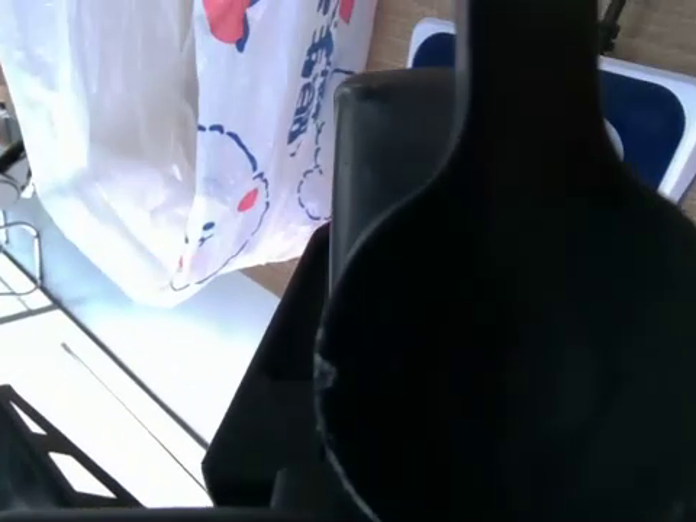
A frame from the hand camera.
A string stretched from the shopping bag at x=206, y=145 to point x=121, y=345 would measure 2123 millimeters.
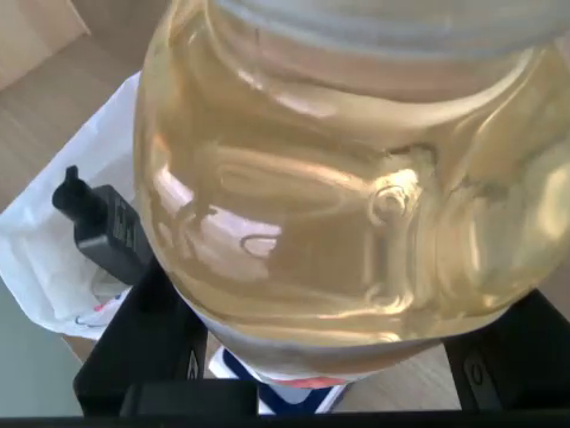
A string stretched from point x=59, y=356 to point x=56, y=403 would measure 131 millimeters.
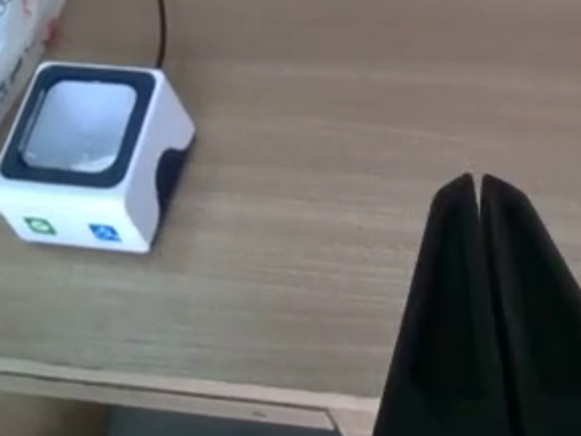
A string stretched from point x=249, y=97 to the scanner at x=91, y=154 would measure 135 millimeters.
